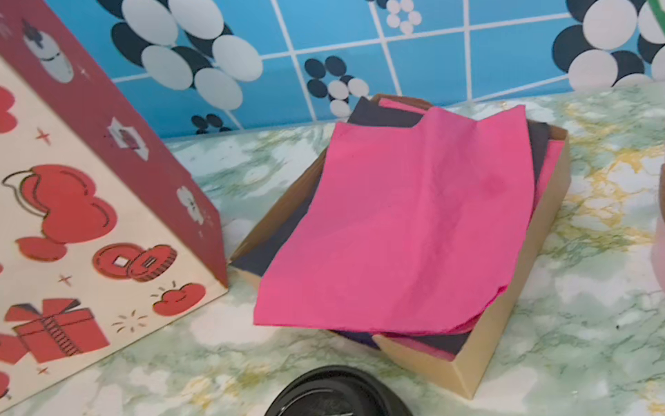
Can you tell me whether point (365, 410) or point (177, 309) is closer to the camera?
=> point (365, 410)
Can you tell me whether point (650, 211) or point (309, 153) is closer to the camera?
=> point (650, 211)
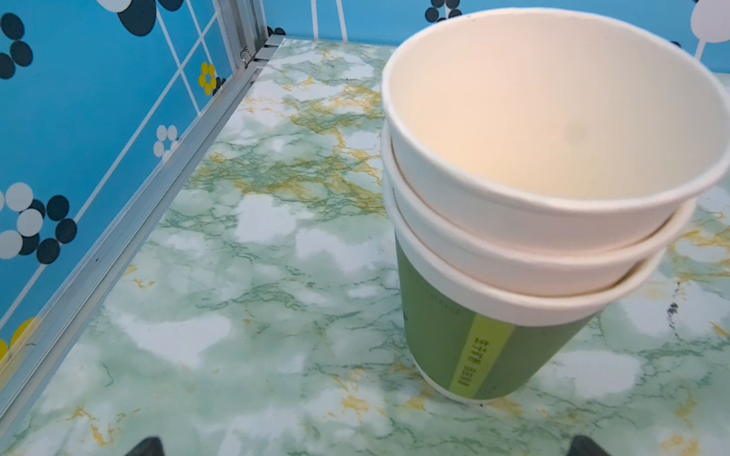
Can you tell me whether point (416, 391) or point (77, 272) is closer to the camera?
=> point (416, 391)
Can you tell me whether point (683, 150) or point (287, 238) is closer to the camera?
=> point (683, 150)
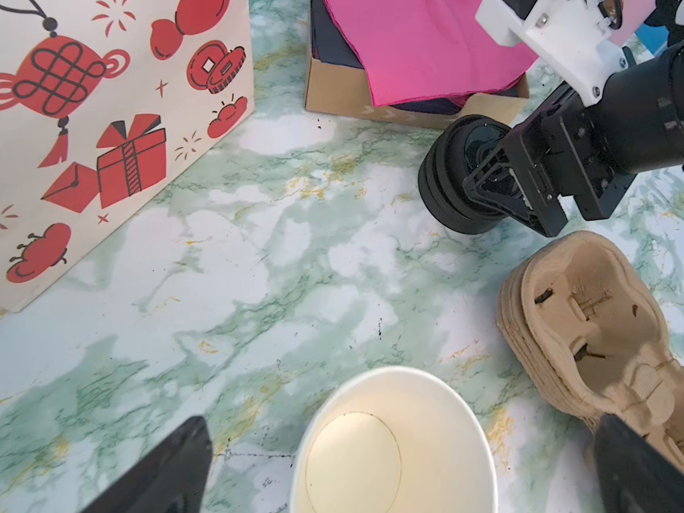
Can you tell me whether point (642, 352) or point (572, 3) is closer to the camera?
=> point (572, 3)
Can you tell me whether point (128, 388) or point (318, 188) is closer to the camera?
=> point (128, 388)
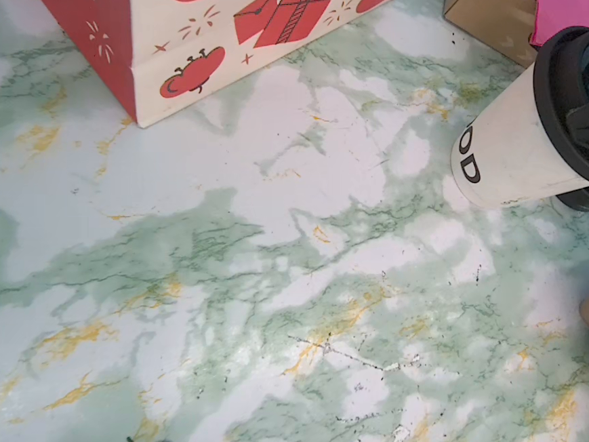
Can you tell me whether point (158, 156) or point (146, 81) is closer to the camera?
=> point (146, 81)
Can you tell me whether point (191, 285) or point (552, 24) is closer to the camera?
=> point (191, 285)
